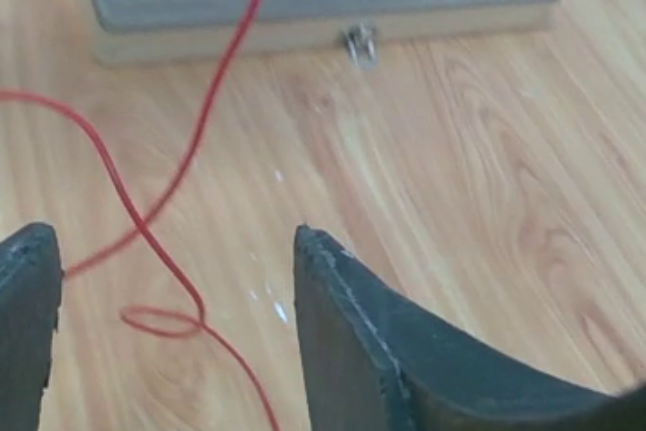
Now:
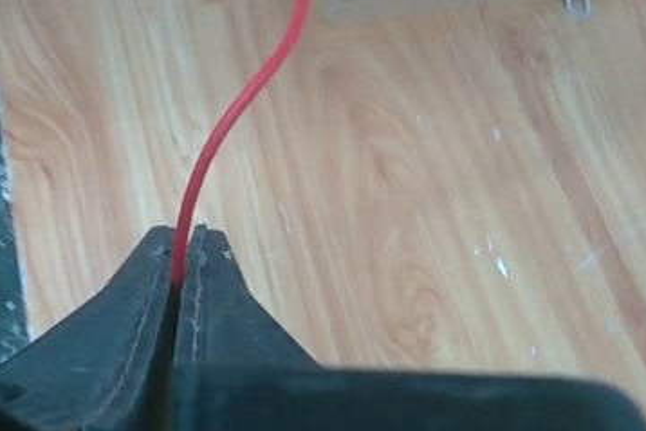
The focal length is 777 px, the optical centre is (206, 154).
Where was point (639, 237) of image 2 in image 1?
[427, 279]
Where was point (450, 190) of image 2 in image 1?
[226, 232]
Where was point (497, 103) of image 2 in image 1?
[279, 146]
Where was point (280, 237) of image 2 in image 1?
hidden
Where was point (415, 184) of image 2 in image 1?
[189, 226]
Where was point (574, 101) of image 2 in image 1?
[359, 146]
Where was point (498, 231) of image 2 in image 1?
[278, 274]
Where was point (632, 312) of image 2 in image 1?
hidden
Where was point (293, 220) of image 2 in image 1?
hidden
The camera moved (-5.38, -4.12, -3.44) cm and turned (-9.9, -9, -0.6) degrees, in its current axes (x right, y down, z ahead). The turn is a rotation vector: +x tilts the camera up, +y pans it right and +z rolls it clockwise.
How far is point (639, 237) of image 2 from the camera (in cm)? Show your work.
Same point in image 1: (427, 279)
Lens distortion: small
With the camera's turn undone = (427, 279) rotated by (9.9, 9, 0.6) degrees = (562, 150)
Parallax in y = 150 - 237 = -87 px
Pixels from centre = 150 - 154 = -4 px
Depth = (focal length * move down - pixels from centre * move ahead) / parallax = (777 * (-4.12) - (-4) * (-3.44)) / (-87) = (-3201.24 - 13.76) / (-87) = -3215 / (-87) = 37.0 cm
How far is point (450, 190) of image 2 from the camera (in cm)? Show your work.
Same point in image 1: (226, 232)
Lens distortion: small
With the camera's turn undone = (226, 232) rotated by (9.9, 9, 0.6) degrees = (350, 98)
Parallax in x = 350 - 450 = -100 px
Pixels from centre = 350 - 206 = 144 px
Depth = (focal length * move right - pixels from centre * move ahead) / parallax = (777 * (-5.38) - 144 * (-3.44)) / (-100) = (-4180.26 - (-495.36)) / (-100) = -3684.9 / (-100) = 36.8 cm
